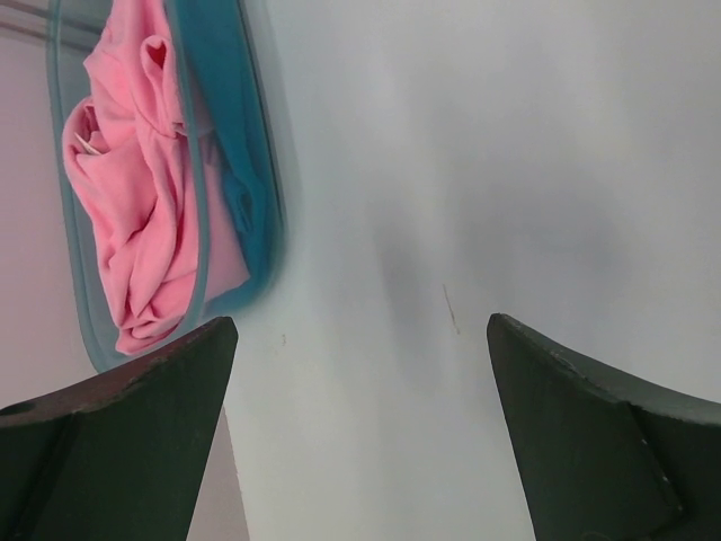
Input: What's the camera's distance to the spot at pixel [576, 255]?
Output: Roughly 16.9 cm.
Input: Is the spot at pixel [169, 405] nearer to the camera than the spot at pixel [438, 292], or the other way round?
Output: The spot at pixel [169, 405] is closest.
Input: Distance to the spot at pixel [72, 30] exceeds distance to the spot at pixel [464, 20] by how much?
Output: Roughly 23.1 cm.
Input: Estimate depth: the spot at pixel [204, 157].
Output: 27.0 cm from the camera.
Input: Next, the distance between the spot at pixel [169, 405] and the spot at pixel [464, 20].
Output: About 19.6 cm.
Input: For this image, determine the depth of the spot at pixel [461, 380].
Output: Estimated at 20.8 cm.
